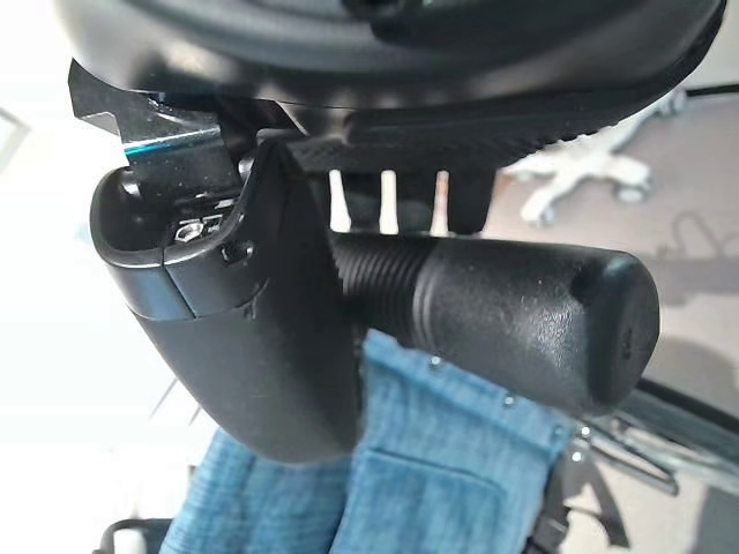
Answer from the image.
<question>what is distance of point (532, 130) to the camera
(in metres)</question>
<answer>0.062 m.</answer>
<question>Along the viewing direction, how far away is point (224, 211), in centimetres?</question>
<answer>5.5 cm.</answer>
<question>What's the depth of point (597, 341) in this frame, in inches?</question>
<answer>2.4 in.</answer>
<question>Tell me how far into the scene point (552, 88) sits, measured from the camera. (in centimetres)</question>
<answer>5.4 cm.</answer>
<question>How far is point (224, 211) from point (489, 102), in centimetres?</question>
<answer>4.6 cm.</answer>
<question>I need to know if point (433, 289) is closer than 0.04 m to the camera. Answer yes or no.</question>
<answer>No.</answer>
